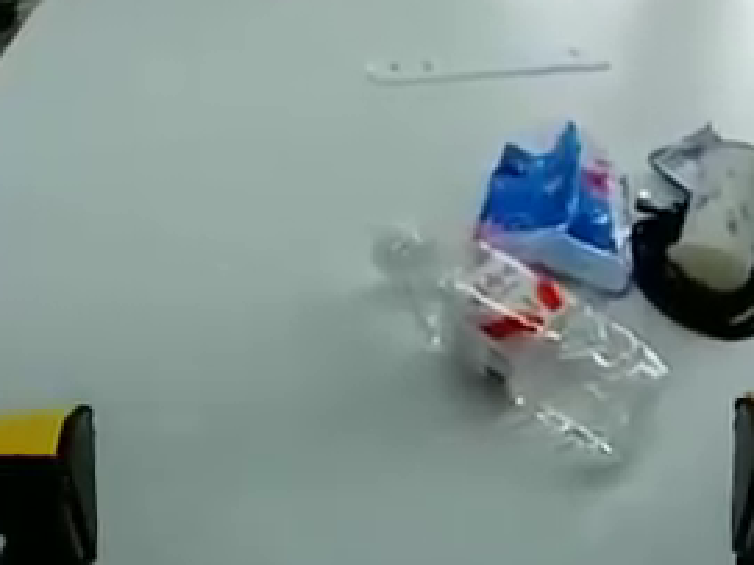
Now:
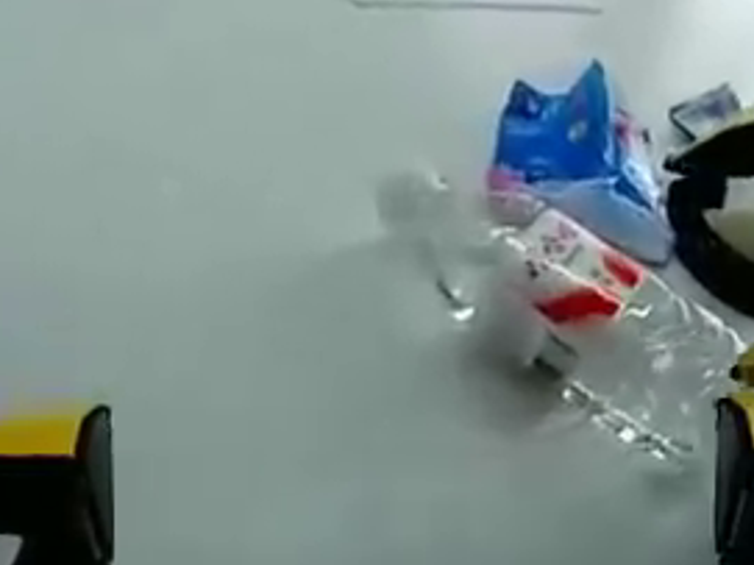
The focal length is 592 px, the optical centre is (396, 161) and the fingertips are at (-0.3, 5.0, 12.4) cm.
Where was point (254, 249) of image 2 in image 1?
[276, 295]
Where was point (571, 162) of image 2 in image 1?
[543, 213]
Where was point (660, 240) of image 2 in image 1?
[620, 273]
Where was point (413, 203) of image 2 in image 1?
[395, 255]
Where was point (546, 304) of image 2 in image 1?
[485, 327]
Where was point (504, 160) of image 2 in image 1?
[490, 214]
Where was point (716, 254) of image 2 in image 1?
[676, 283]
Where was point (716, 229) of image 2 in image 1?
[675, 261]
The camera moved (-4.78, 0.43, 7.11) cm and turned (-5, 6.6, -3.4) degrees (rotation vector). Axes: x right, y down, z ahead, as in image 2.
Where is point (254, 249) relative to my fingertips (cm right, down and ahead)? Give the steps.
Same point in image 1: (276, 295)
Lens distortion: small
With the camera's turn undone = (276, 295) rotated by (5, -6.6, 3.4) degrees = (199, 235)
Parallax in x = 199 - 254 = -55 px
Pixels from centre = 199 - 396 = -197 px
Depth = (focal length * move right - pixels from centre * move ahead) / parallax = (592 * (-4.78) - (-197) * 7.11) / (-55) = (-2829.76 - (-1400.67)) / (-55) = -1429.09 / (-55) = 26.0 cm
Right of the camera: about -6.4 cm
Down from the camera: about 4.0 cm
Offset = (right, down, depth) - fingertips = (-6.4, 4.0, 26.0) - (-0.3, 5.0, 12.4) = (-6.1, -1.0, 13.6) cm
Between the fingers? no
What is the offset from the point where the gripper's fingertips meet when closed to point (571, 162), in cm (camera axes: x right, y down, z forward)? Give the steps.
Same point in image 1: (543, 213)
Lens distortion: small
With the camera's turn undone = (543, 213) rotated by (5, -6.6, 3.4) degrees = (470, 167)
Parallax in x = 470 - 571 = -101 px
Pixels from centre = 470 - 396 = 74 px
Depth = (focal length * move right - pixels from centre * move ahead) / parallax = (592 * (-4.78) - 74 * 7.11) / (-101) = (-2829.76 - 526.14) / (-101) = -3355.9 / (-101) = 33.2 cm
Right of the camera: about 10.2 cm
Down from the camera: about 0.1 cm
Offset = (right, down, depth) - fingertips = (10.2, 0.1, 33.2) - (-0.3, 5.0, 12.4) = (10.5, -4.9, 20.8) cm
Between the fingers? no
